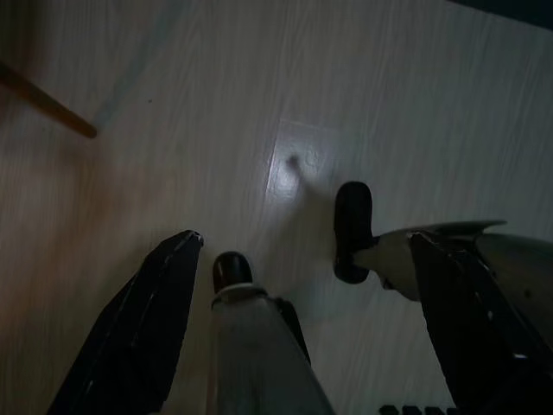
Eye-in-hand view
Of the spot at pixel <191, 234> and the spot at pixel <146, 111>, which sits deeper in the scene?
(A) the spot at pixel <146, 111>
(B) the spot at pixel <191, 234>
Answer:
A
What depth does the camera see the spot at pixel <123, 69> at?
(A) 22.1 inches
(B) 48.1 inches
(C) 32.6 inches
(D) 15.0 inches
Answer:
A
which of the spot at pixel <59, 25> and the spot at pixel <470, 21> does the camera see from farther away
(A) the spot at pixel <470, 21>
(B) the spot at pixel <59, 25>
Answer:
A
How far away from the viewer does the spot at pixel <146, 157> sit?
(A) 22.4 inches
(B) 13.7 inches
Answer:
A
What's the depth to the spot at pixel <190, 32>?
(A) 47.7 inches
(B) 100.2 inches
(C) 22.7 inches
(D) 210.4 inches
Answer:
C
